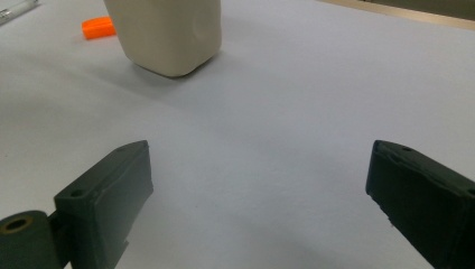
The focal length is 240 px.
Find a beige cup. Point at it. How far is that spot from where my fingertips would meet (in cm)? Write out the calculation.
Where the fingertips would meet: at (256, 148), depth ≈ 11.2 cm
Beige cup: at (167, 29), depth ≈ 19.3 cm
Forward = object depth - fingertip depth = 19.3 - 11.2 = 8.1 cm
Right of the fingertips ≈ -6.4 cm
Down from the fingertips ≈ -9.0 cm
Total distance = sqrt(forward^2 + right^2 + down^2) = sqrt(8.1^2 + (-6.4)^2 + (-9.0)^2) = 13.7 cm
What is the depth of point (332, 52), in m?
0.267
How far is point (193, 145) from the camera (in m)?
0.178
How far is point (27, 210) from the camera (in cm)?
14.3
